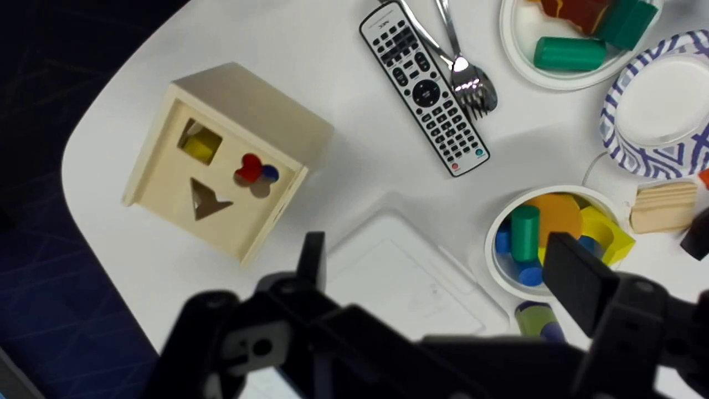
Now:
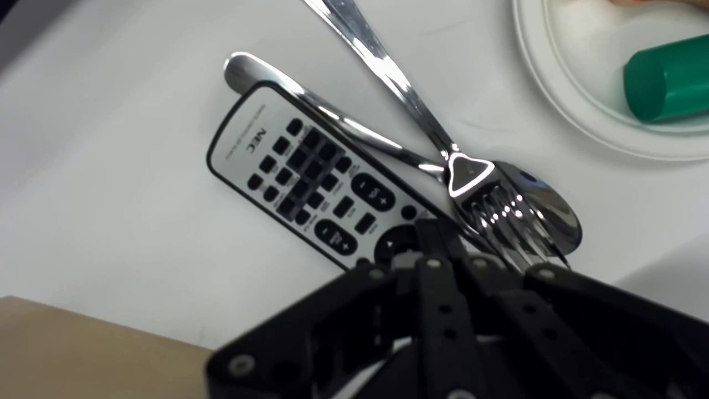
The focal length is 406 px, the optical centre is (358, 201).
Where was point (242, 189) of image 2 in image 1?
[370, 44]
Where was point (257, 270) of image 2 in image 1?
[356, 83]
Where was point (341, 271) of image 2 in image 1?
[397, 93]
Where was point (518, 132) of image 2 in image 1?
[487, 56]
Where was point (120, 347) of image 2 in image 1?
[288, 98]
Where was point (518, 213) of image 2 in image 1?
[475, 89]
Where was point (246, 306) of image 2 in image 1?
[345, 99]
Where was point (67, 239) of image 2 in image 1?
[276, 42]
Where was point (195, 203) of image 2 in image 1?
[341, 43]
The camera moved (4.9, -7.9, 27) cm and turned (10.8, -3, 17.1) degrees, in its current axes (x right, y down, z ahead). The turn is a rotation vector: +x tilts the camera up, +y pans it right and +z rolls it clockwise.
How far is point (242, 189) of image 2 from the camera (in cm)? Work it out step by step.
In image 1: (370, 44)
Lens distortion: small
Corrected for the turn = (370, 44) rotated by (-10.8, 3, -17.1) degrees = (357, 126)
Shift in x = 357 - 242 = 115 px
Pixels from centre = 357 - 358 = -1 px
Depth = (focal length × move right - pixels from centre × move ahead) / shift = (406 × 4.9 - (-1) × 27) / 115 = (1989.4 - (-27)) / 115 = 2016.4 / 115 = 17.5 cm
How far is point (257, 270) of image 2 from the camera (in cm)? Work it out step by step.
In image 1: (356, 83)
Lens distortion: small
Corrected for the turn = (356, 83) rotated by (-10.8, 3, -17.1) degrees = (354, 164)
Shift in y = 164 - 270 = -106 px
Pixels from centre = 164 - 201 = -37 px
Depth = (focal length × move down - pixels from centre × move ahead) / shift = (406 × (-7.9) - (-37) × 27) / (-106) = (-3207.4 - (-999)) / (-106) = -2208.4 / (-106) = 20.8 cm
